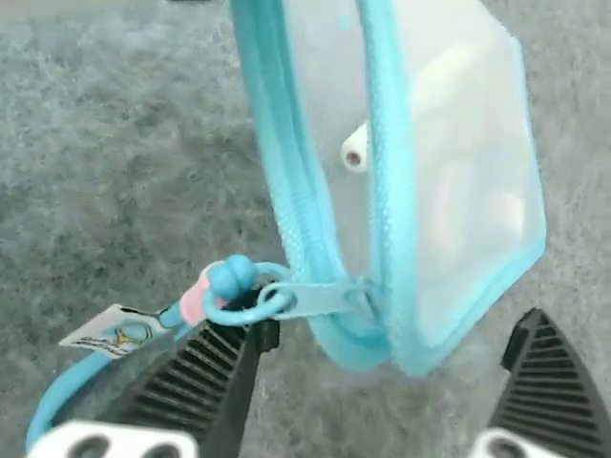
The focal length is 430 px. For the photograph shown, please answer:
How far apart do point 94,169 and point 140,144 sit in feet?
0.07

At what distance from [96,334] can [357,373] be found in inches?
4.55

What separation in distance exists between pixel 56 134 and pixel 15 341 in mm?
83

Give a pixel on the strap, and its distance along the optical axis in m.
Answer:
[51,402], 0.165 m

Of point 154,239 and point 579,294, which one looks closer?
point 154,239

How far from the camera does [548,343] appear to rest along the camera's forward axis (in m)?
0.10

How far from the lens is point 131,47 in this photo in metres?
0.19

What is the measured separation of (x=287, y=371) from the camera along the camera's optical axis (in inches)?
7.72

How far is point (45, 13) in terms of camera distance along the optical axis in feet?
0.59

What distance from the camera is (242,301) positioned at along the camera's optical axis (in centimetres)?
11.7

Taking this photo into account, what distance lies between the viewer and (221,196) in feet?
0.65

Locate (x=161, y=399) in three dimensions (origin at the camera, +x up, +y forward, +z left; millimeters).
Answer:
(-33, 85, 30)

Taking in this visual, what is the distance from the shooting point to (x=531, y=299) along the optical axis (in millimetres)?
247

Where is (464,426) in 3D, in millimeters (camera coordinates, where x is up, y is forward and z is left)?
(-101, 222, -77)

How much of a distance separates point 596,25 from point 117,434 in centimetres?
36.4

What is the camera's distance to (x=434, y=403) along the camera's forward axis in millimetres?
218

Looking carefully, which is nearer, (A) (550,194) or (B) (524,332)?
(B) (524,332)

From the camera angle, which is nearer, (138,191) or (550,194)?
(138,191)
